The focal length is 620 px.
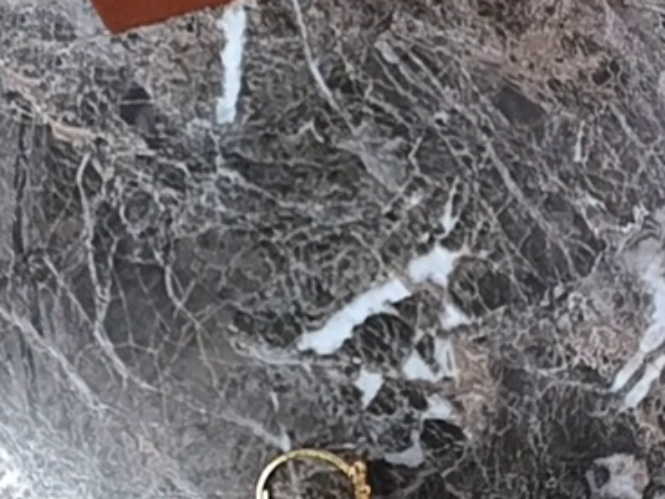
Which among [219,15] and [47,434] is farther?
[219,15]

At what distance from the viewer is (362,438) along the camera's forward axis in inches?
4.99

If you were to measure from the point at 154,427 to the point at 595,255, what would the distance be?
10.6cm

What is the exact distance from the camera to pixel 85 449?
0.125m

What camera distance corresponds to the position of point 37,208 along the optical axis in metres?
0.135

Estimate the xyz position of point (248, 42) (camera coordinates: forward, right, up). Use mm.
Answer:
(144, -20, 50)

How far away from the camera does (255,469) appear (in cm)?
12.5

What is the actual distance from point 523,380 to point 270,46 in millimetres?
97

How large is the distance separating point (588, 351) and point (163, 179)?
104 millimetres

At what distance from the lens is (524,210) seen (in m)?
0.137

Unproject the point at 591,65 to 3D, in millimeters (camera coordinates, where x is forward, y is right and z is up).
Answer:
(145, 66, 47)

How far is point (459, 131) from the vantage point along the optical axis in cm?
14.0

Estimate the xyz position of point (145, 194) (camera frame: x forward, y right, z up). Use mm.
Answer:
(136, -42, 12)

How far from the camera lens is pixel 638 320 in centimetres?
13.3

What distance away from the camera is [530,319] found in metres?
0.132

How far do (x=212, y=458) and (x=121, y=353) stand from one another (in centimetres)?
3.0

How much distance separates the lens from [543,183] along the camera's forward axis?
13.8 cm

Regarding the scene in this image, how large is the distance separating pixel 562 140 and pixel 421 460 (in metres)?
0.081

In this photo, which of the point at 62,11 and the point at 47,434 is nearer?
the point at 47,434

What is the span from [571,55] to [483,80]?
0.087 feet
